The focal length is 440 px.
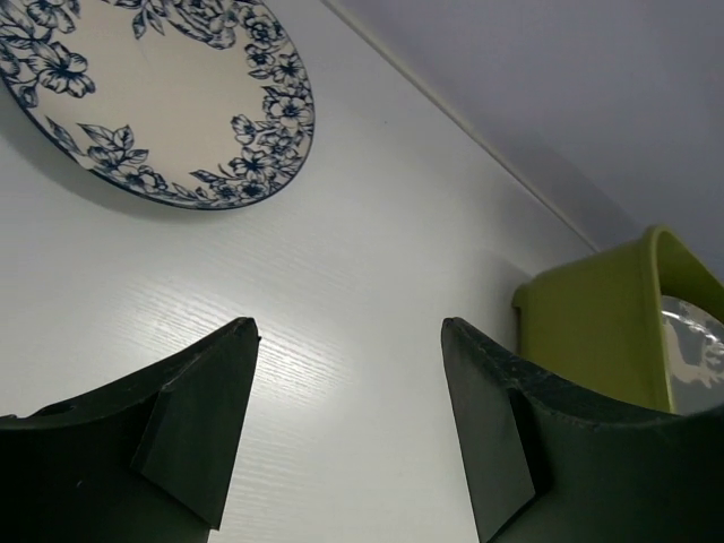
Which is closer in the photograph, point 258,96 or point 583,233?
point 258,96

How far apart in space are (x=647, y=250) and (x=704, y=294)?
26.7 centimetres

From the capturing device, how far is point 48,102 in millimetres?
256

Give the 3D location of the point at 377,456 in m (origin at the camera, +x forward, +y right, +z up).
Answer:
(0.361, 0.010, -0.146)

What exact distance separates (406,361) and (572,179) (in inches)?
16.21

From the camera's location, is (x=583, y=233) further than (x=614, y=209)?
Yes

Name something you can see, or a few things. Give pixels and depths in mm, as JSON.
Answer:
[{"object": "blue-white floral plate", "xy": [160, 102], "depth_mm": 305}]

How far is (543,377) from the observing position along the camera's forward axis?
9.1 cm

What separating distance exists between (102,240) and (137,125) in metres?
0.082

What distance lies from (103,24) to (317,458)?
0.335 m

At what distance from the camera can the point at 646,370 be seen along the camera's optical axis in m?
0.378

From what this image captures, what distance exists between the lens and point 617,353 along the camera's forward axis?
0.405 m

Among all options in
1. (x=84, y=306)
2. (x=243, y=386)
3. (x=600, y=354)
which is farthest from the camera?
(x=600, y=354)

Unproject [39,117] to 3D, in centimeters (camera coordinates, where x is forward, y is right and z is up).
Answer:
(24.3, -18.1, 8.9)

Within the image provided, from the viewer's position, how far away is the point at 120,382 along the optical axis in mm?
91

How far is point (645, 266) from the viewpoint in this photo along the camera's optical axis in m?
0.406

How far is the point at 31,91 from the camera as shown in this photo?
9.76 inches

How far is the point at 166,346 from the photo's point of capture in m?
0.278
